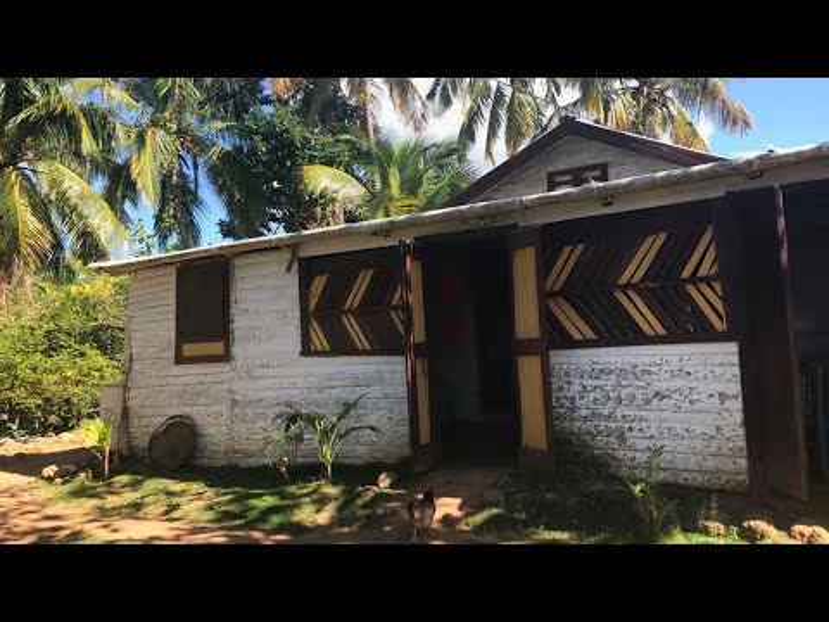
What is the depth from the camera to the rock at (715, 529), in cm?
451.6
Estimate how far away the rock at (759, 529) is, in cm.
439.5
